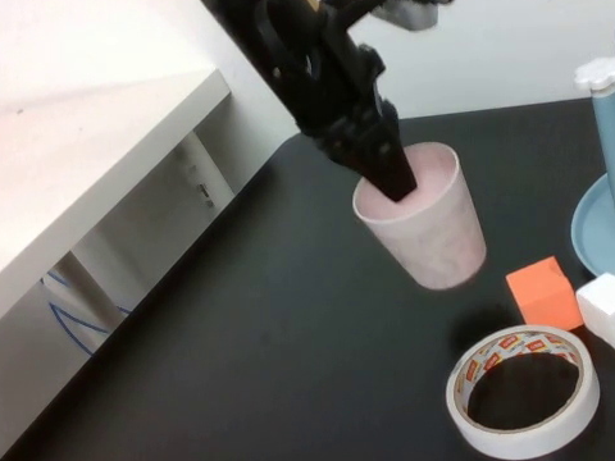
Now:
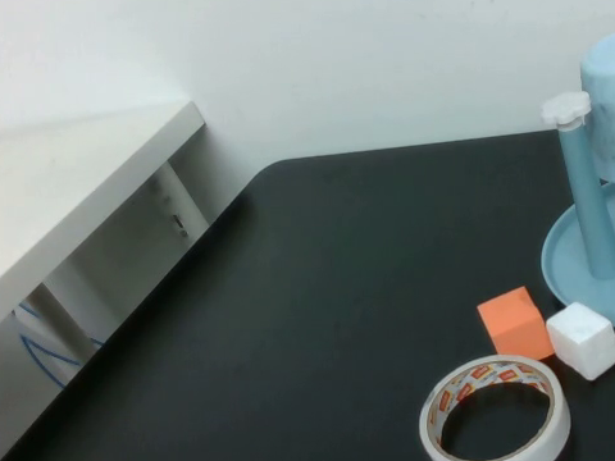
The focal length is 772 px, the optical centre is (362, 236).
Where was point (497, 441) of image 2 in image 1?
[525, 410]
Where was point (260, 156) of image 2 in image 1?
[286, 125]
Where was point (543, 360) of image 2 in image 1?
[573, 330]
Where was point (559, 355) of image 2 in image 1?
[588, 325]
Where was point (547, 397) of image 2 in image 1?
[576, 367]
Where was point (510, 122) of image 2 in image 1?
[540, 90]
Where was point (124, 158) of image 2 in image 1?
[151, 127]
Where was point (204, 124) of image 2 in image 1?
[230, 93]
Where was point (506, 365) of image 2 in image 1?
[535, 335]
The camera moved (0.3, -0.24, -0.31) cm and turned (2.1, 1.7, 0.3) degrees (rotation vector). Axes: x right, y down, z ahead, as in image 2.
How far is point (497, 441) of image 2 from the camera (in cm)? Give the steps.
Same point in image 1: (525, 410)
Lens distortion: small
Without the rotation = (525, 410) rotated by (-2.1, -1.7, -0.3) degrees = (504, 438)
Parallax in x = 504 - 497 = 7 px, too small to triangulate
Depth ≈ 45.0 cm
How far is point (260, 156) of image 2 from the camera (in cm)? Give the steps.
Same point in image 1: (286, 125)
Lens distortion: small
Without the rotation = (286, 125) rotated by (-2.1, -1.7, -0.3) degrees = (263, 154)
Parallax in x = 263 - 260 = 3 px, too small to triangulate
Depth ≈ 100.2 cm
